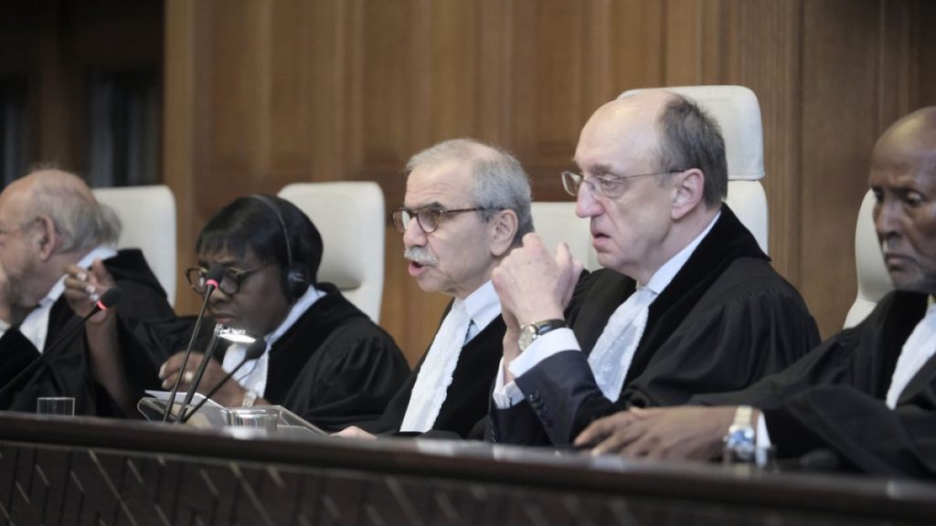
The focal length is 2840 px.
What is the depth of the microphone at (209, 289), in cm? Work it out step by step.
Edges: (220, 266), (163, 417)
Real size across the line of sight ≈ 34.4 cm
Size in pixels = √((220 - 163)² + (417 - 266)²) = 161 px
Depth = focal length · real size / size in pixels = 2840 · 34.4 / 161 = 606.8 cm
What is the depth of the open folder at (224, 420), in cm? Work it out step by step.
Edges: (136, 406), (326, 433)
Real size across the line of sight ≈ 38.2 cm
Size in pixels = √((326 - 136)² + (433 - 406)²) = 192 px
Depth = focal length · real size / size in pixels = 2840 · 38.2 / 192 = 565.0 cm
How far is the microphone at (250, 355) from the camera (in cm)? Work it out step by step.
Edges: (178, 420), (265, 343)
Real size across the line of sight ≈ 22.8 cm
Size in pixels = √((265 - 178)² + (420 - 343)²) = 116 px
Depth = focal length · real size / size in pixels = 2840 · 22.8 / 116 = 558.2 cm
